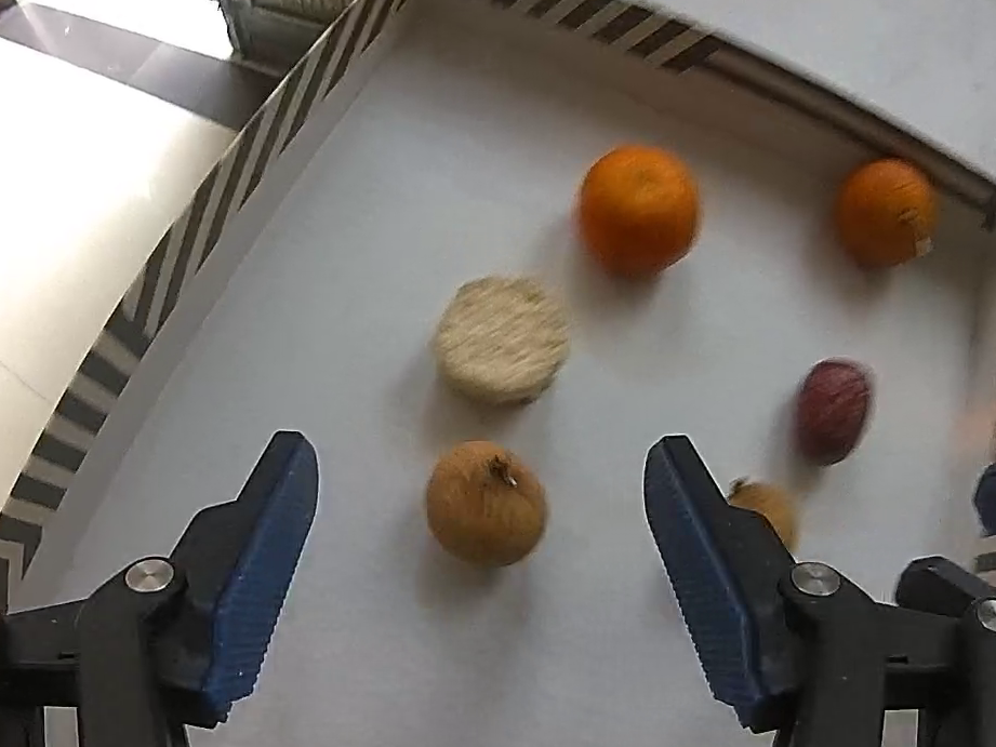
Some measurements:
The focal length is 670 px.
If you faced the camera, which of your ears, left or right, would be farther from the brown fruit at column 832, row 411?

right

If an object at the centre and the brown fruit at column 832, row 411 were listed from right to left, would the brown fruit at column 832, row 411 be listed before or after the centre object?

before

